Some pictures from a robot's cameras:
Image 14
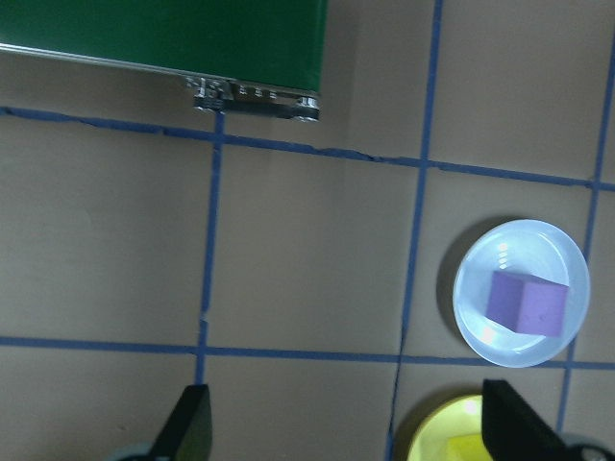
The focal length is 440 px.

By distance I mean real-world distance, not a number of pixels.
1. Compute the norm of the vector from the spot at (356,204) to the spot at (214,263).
17.8 cm
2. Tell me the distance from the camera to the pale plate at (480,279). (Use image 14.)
55.2 cm
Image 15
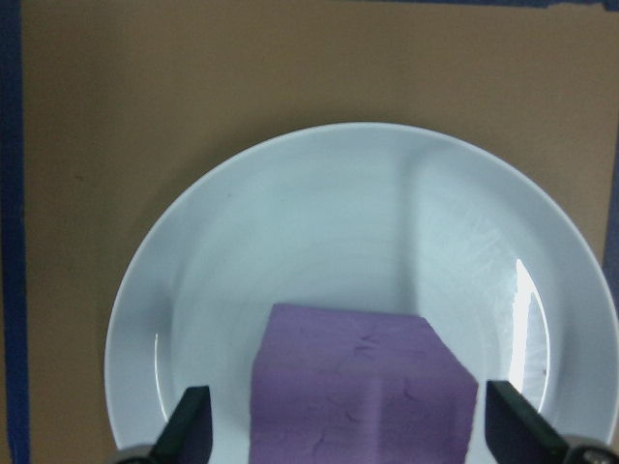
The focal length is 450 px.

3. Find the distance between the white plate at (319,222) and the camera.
17.4 cm
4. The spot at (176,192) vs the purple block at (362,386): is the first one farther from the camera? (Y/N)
Y
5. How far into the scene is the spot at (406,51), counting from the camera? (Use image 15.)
17.0 cm
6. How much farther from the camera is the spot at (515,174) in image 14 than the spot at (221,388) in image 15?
37.0 cm
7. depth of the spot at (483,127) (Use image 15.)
17.3 cm
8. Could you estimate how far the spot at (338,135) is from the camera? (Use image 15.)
16.5 cm
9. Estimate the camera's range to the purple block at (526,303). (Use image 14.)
50.1 cm
